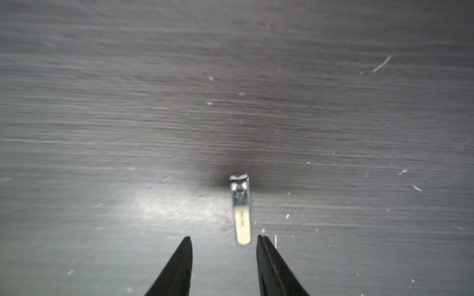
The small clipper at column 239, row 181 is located 38 mm from the end effector's fingertips.
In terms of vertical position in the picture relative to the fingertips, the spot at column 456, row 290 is further down.
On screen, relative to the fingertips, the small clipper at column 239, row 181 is higher.
